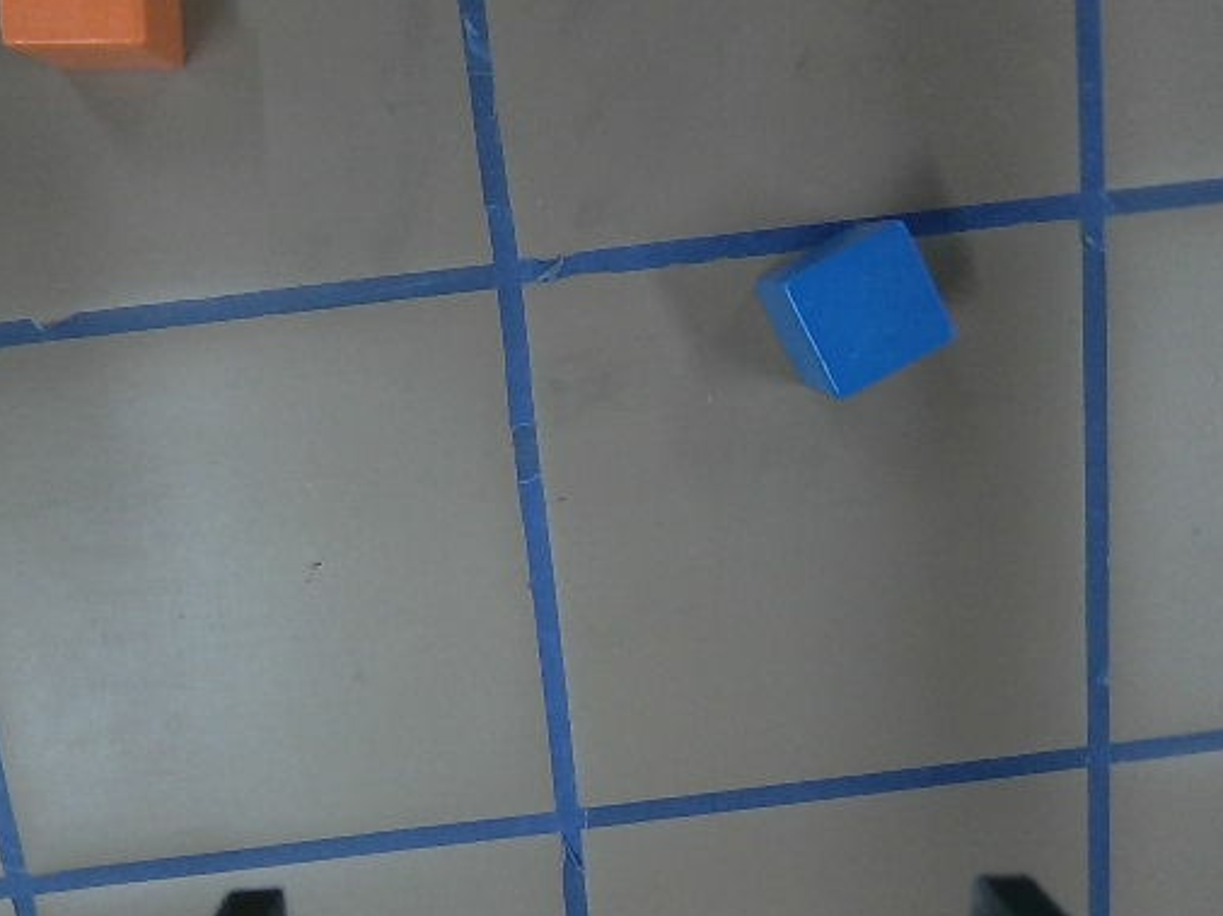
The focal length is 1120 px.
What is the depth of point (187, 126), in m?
0.435
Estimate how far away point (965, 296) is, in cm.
45.8
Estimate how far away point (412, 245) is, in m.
0.447
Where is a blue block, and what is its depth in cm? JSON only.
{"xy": [859, 310], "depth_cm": 40.6}
